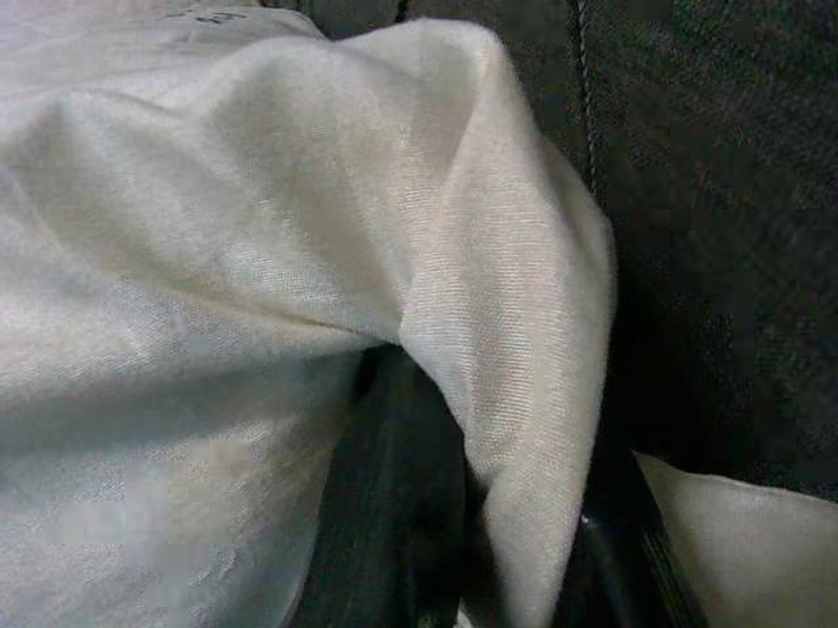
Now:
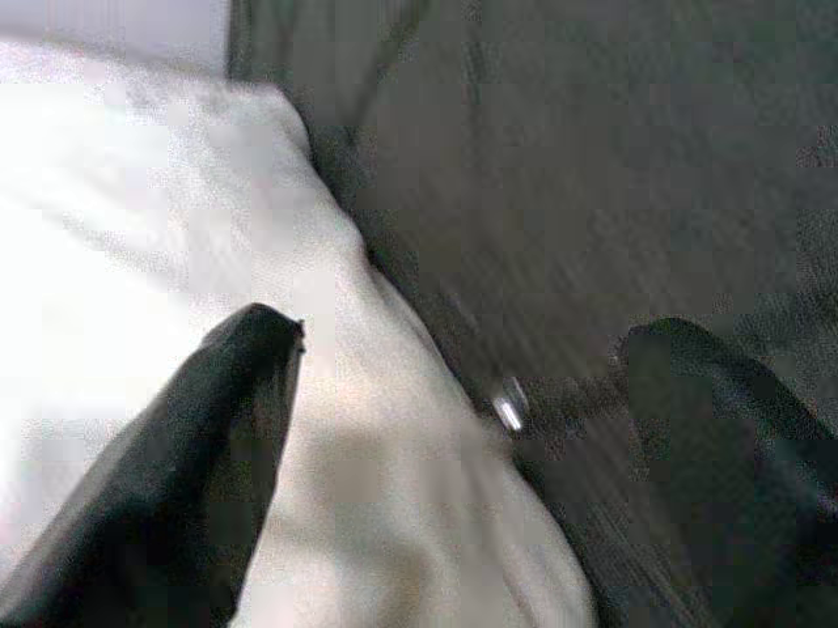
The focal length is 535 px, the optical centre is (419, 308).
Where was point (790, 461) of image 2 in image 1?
on the gripper
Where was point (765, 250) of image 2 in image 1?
out of view
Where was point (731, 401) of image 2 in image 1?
on the gripper
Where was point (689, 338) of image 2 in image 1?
on the gripper
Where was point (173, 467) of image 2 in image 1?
on the gripper
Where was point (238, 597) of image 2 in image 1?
on the gripper
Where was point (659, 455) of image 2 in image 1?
on the gripper
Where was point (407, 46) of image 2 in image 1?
out of view
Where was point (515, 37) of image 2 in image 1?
out of view
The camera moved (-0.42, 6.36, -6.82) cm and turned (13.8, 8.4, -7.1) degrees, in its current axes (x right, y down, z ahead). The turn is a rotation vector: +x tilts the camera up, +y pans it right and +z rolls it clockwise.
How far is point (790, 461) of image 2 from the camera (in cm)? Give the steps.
In image 1: it moves with the camera, so can't triangulate
Depth ≈ 6.1 cm
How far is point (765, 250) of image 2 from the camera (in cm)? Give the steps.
In image 1: out of view, so can't triangulate
Depth ≈ 12.0 cm
